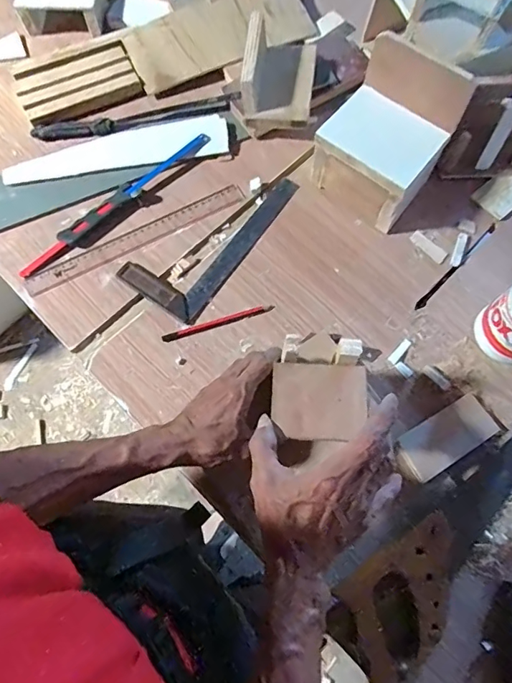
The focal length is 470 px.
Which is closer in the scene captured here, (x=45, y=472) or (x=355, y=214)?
(x=45, y=472)

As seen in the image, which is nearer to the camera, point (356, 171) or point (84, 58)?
point (356, 171)

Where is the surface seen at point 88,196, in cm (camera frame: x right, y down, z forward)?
(-22.6, -19.5, 63.3)

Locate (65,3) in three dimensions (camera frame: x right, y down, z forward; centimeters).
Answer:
(-28.4, -50.4, 70.0)

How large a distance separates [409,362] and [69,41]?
0.687 meters

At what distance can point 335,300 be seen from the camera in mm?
592

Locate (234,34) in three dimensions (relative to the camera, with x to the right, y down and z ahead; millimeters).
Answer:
(-31, -453, 694)

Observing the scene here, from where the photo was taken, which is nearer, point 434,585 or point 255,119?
point 434,585

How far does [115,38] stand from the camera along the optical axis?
702 millimetres

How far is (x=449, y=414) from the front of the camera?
520 mm

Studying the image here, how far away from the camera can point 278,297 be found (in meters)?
0.592

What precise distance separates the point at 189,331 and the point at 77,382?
0.877 m

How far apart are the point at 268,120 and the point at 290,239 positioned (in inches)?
6.65

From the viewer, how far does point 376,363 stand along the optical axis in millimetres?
565

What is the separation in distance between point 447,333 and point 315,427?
0.257 meters

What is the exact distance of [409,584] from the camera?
44.7cm

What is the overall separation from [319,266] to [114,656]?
0.466m

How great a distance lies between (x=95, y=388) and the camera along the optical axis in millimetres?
1325

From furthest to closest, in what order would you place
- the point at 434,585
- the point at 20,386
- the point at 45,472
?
the point at 20,386 → the point at 434,585 → the point at 45,472

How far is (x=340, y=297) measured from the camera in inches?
23.41

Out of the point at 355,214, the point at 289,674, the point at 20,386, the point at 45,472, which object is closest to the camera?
the point at 289,674

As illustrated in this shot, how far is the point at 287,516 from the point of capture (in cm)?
36.5

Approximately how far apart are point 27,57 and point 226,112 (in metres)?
0.327
